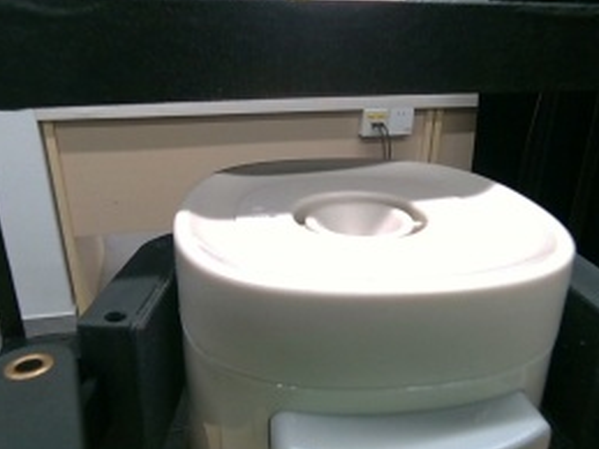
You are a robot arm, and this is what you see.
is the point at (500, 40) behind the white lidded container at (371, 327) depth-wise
Yes.

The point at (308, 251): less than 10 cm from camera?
Yes.

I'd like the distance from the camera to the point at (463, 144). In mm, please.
1709 mm.

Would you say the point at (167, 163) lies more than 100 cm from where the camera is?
Yes.

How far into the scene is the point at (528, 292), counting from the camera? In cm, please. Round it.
7 cm.

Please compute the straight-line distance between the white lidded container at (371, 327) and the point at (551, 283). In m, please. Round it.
0.03 m.

